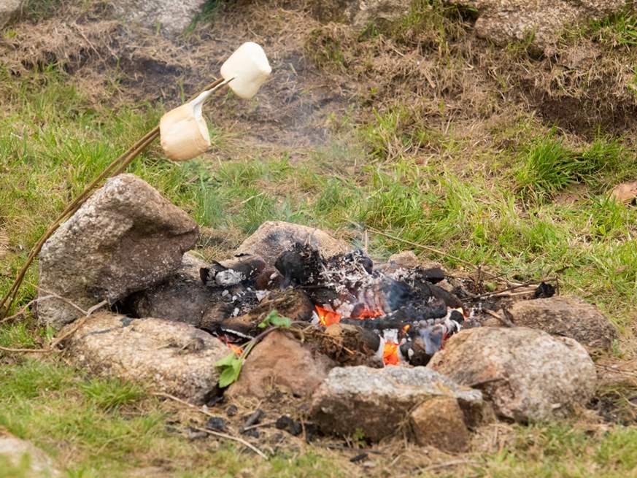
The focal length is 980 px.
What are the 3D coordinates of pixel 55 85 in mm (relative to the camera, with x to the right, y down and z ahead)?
(-2033, -1188, 7528)

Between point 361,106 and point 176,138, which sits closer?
point 176,138

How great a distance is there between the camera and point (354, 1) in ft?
25.6

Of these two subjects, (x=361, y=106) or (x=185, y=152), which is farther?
(x=361, y=106)

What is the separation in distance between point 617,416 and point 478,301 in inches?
44.2

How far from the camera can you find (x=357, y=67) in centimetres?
768

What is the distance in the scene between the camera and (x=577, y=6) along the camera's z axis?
7069 mm

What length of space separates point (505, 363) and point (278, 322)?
1.04m

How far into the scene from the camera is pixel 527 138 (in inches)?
278

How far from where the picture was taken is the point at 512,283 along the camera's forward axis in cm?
566

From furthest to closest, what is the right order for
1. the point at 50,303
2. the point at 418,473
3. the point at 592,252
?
the point at 592,252 → the point at 50,303 → the point at 418,473

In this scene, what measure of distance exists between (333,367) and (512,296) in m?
1.32

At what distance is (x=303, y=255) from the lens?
5.14 meters

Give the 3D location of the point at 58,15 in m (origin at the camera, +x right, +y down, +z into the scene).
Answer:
(-2.12, -1.82, 7.97)

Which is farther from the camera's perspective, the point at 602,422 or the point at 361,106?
the point at 361,106

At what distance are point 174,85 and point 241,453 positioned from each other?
438 cm

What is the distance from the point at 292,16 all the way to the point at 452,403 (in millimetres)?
4866

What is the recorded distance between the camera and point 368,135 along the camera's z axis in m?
7.27

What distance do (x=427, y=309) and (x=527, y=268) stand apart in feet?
4.16

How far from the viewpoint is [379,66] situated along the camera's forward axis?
7.61 metres

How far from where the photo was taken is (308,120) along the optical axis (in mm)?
7554

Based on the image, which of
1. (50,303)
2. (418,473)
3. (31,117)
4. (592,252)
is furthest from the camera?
(31,117)

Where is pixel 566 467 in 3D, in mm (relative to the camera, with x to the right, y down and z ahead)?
(956, 880, 3765)
